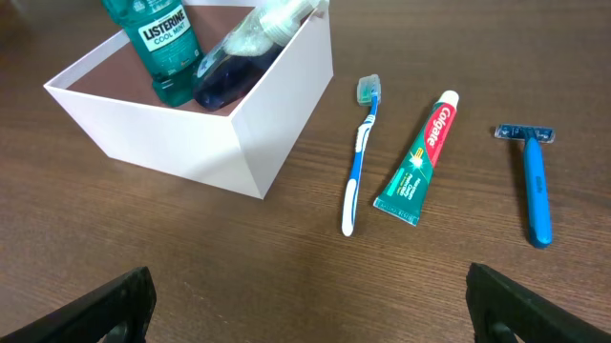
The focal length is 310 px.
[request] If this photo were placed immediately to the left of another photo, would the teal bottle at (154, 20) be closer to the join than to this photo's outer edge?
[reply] no
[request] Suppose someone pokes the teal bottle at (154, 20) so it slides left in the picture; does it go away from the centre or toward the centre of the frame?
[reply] away from the centre
